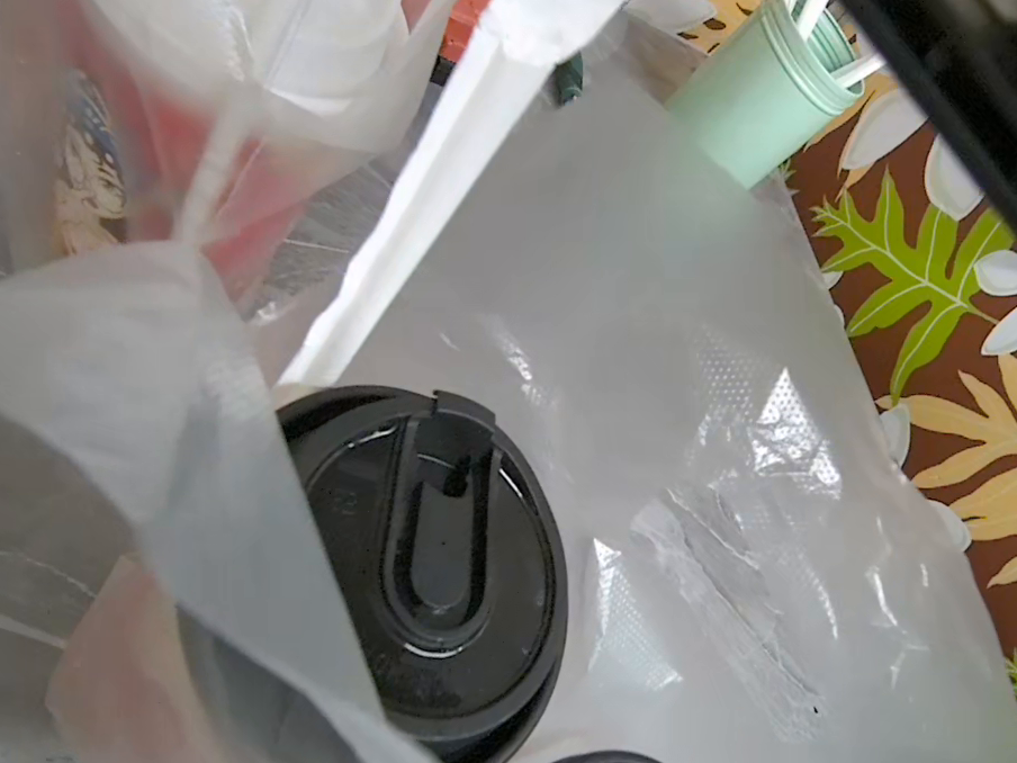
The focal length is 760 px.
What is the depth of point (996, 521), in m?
0.765
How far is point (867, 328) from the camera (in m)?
0.857
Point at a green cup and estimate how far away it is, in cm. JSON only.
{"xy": [758, 98], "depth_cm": 59.5}
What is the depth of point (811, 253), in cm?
83.6
